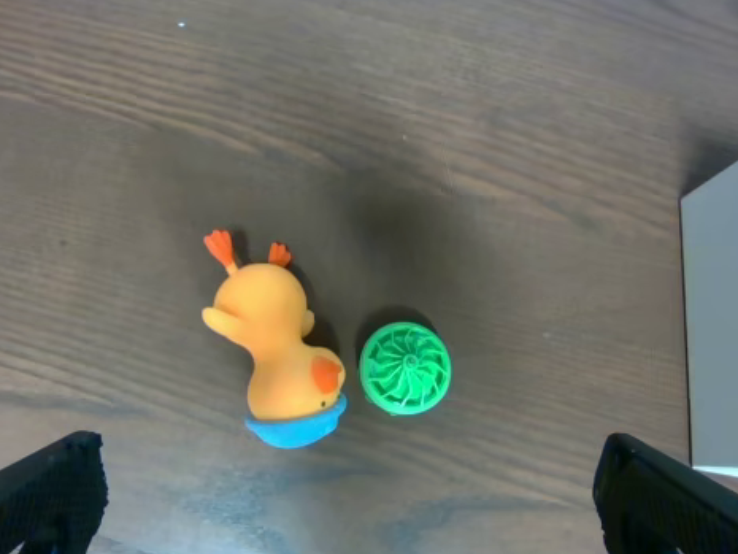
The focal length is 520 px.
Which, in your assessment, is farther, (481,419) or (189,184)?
(189,184)

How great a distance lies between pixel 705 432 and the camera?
31.4 centimetres

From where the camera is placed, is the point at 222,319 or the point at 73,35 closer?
the point at 222,319

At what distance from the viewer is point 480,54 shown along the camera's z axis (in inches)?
15.85

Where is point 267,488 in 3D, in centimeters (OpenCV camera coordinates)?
(-5.7, 11.7, 28.3)

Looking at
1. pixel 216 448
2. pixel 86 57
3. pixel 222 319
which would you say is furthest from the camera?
pixel 86 57

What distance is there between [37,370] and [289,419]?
0.156 metres

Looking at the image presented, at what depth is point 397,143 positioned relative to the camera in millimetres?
367

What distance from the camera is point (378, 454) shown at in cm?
29.7

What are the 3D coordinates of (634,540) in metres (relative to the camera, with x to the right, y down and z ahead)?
(0.045, 0.045, 0.089)

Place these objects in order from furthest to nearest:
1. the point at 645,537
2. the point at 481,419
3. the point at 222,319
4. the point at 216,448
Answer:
the point at 481,419 → the point at 216,448 → the point at 222,319 → the point at 645,537

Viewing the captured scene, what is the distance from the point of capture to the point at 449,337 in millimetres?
325

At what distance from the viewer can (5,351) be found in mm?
287

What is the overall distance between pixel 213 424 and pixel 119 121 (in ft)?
0.707

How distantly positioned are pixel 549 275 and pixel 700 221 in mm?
110

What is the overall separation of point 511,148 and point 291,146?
15.8 centimetres

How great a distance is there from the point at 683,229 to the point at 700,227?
0.62 inches

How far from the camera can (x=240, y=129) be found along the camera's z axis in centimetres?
35.4

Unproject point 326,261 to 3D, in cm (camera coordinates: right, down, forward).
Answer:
(-2.8, -1.0, 33.1)

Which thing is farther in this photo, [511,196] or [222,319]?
[511,196]

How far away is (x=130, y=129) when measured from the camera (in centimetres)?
34.4

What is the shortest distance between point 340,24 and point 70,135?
213 mm

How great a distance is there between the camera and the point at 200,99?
14.10 inches
